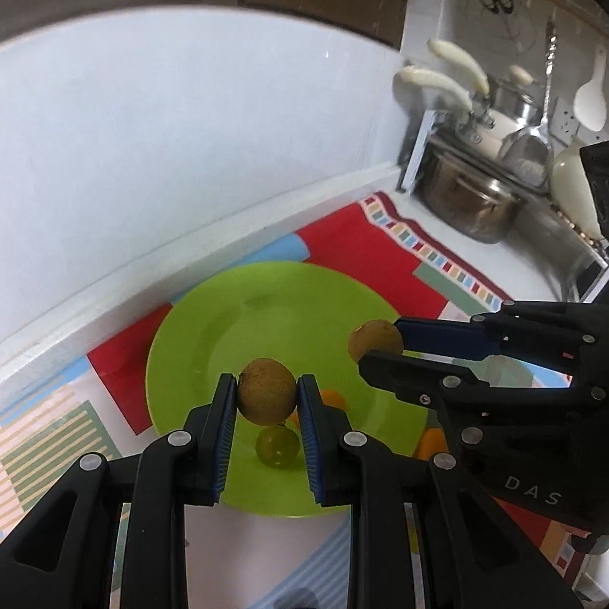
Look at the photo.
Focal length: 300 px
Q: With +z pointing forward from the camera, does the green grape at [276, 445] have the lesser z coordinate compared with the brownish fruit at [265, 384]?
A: No.
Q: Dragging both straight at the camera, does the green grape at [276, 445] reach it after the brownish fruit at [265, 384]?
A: Yes.
